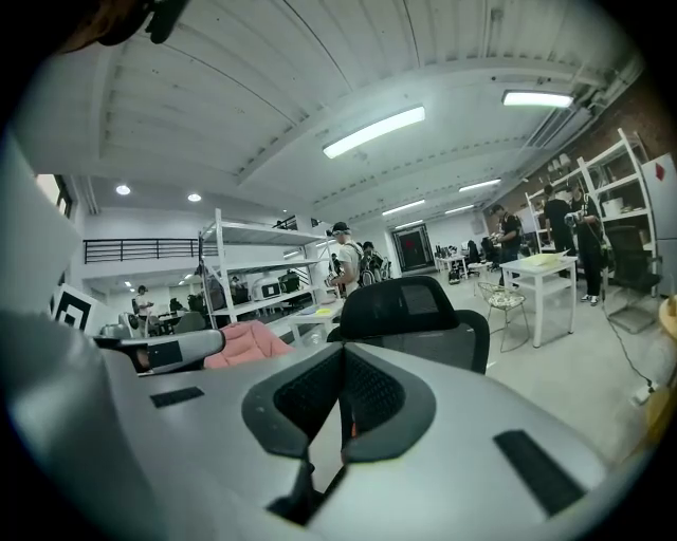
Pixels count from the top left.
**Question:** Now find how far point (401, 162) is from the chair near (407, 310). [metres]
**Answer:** 3.255 m

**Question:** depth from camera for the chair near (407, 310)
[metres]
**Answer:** 0.469 m

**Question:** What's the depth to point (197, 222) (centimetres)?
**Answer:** 557.4 cm

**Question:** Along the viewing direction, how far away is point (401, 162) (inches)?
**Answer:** 106.2 in

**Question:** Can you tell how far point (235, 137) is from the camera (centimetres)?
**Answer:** 140.5 cm

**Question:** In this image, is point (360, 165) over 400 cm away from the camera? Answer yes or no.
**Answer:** No

